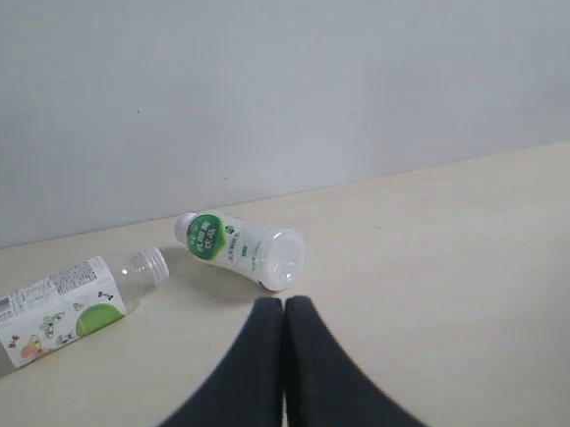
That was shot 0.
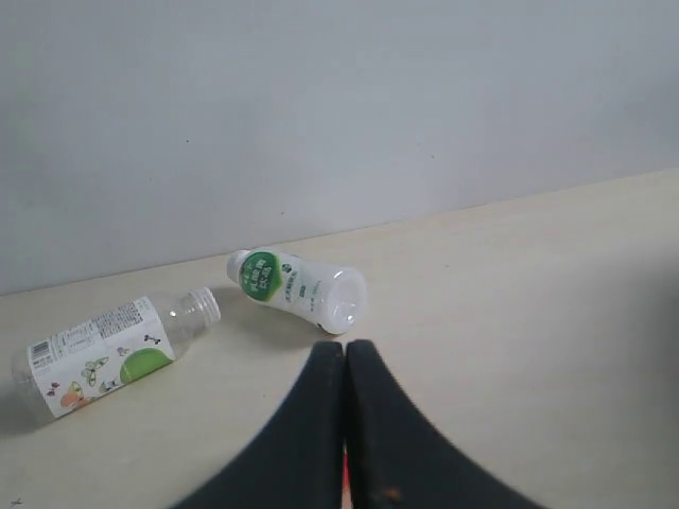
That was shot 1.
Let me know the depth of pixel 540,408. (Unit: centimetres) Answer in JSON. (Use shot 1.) {"value_cm": 37.4}
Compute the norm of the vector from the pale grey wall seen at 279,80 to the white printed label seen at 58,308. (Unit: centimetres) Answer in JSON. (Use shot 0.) {"value_cm": 37.2}
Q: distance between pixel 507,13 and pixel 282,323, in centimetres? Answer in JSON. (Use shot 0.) {"value_cm": 61.6}
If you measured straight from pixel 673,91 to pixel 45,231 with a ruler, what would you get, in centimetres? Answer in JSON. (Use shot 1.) {"value_cm": 81.2}
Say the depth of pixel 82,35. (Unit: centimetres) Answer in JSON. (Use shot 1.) {"value_cm": 59.2}
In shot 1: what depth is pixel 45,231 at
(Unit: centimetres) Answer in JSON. {"value_cm": 71.0}
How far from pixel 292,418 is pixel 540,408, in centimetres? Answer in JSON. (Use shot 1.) {"value_cm": 34.1}
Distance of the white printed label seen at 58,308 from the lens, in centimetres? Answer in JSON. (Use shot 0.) {"value_cm": 45.8}
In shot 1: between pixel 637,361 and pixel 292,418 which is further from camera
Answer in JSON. {"value": "pixel 637,361"}
